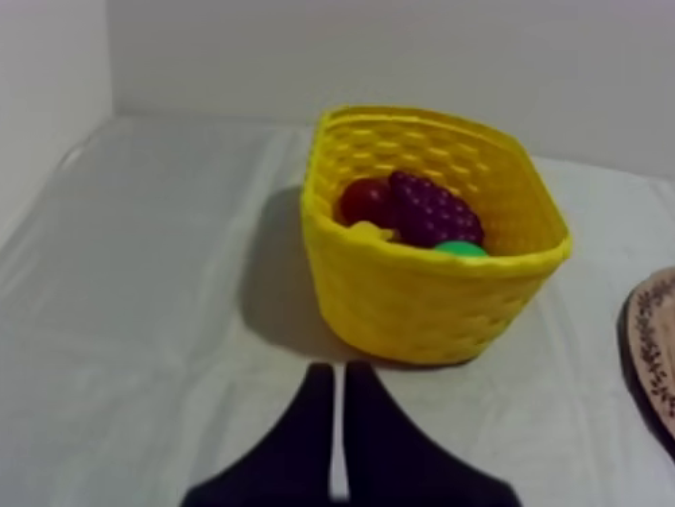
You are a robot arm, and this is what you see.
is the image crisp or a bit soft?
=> a bit soft and blurry
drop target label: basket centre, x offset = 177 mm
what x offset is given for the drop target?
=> 177 mm
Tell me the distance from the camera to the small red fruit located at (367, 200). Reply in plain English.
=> Its depth is about 0.484 m.
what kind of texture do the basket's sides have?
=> woven, basket-weave pattern
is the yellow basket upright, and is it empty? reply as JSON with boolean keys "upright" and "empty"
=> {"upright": true, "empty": false}
